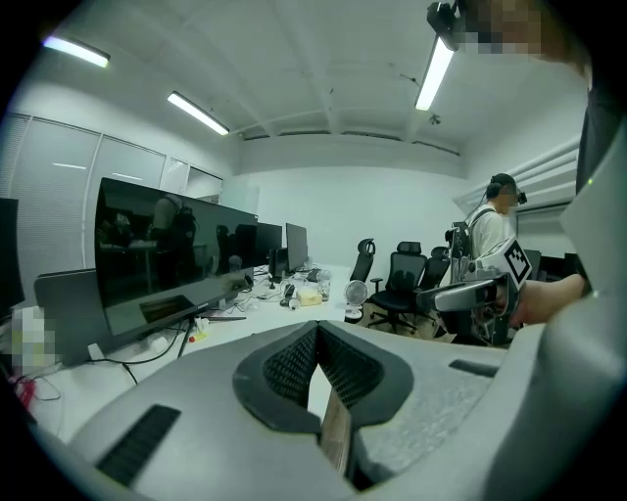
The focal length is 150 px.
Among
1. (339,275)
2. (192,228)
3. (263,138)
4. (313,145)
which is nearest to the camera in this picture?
(192,228)

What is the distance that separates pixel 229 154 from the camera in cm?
297.9

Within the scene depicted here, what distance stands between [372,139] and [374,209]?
1562 millimetres

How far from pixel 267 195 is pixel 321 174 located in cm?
122.2

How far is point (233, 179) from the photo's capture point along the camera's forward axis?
2.983 metres

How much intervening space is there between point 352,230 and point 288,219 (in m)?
1.256

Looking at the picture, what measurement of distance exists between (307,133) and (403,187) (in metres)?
2.382

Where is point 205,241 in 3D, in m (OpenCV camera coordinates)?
(-0.371, -0.028, 0.436)

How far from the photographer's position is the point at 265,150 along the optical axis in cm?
309.9

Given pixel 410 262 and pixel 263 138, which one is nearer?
pixel 410 262

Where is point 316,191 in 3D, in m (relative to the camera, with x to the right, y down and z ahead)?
(0.041, -1.131, 2.764)

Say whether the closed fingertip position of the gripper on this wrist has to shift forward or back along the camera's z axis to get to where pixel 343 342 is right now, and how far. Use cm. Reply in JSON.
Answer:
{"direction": "back", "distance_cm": 3.5}

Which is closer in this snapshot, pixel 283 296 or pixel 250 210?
pixel 283 296

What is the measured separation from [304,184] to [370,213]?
1.419 metres

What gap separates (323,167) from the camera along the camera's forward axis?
107.94 inches

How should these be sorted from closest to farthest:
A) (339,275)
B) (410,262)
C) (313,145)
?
(339,275) → (410,262) → (313,145)

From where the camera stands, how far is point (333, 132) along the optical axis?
267.6 centimetres

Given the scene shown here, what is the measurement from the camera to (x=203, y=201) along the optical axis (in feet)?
1.328

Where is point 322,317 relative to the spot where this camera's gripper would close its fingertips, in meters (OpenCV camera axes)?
(0.030, 0.273, 0.559)

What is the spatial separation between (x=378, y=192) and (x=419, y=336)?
2.403 meters

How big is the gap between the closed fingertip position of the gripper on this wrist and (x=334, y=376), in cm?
4.3

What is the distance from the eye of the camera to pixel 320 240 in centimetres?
274.3

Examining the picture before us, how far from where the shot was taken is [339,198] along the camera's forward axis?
2.662 m

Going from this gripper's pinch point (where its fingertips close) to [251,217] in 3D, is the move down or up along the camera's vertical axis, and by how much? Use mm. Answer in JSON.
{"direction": "up", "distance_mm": 205}

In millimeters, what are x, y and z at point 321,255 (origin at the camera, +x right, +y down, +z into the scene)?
(130, 121, 2738)

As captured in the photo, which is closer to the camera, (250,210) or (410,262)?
(410,262)

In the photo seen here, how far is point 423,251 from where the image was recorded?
231.1cm
